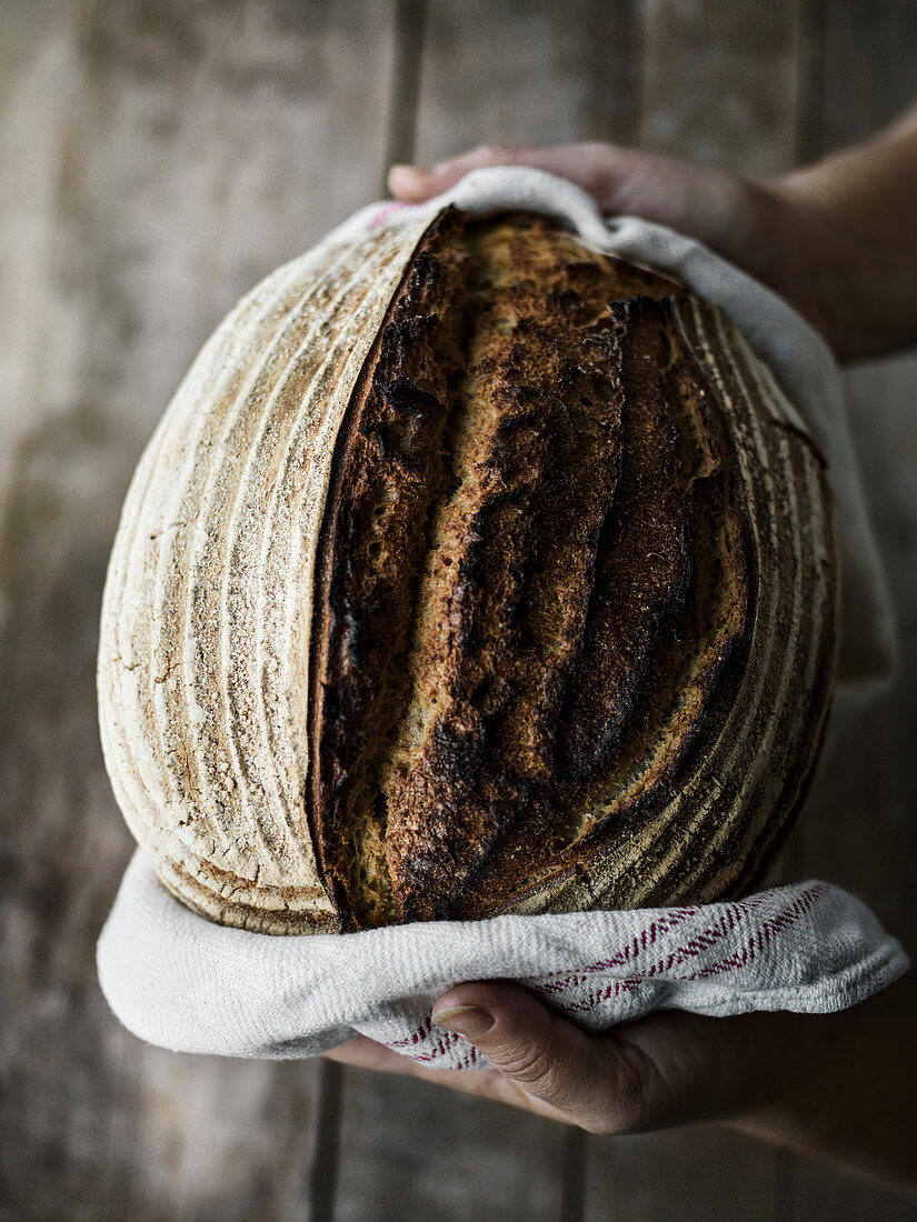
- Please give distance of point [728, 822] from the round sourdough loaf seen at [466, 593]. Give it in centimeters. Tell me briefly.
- Just about 11.3 cm.
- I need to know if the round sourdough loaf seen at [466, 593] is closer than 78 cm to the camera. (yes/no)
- yes
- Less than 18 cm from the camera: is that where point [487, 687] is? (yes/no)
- no
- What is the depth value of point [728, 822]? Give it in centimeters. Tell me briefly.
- Point [728, 822] sits about 43.7 cm away.
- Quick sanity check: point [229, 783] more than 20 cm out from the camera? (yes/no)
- yes
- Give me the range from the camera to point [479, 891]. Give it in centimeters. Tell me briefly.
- It's 42.3 cm away.
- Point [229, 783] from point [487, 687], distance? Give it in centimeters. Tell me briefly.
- They're about 8.7 cm apart.
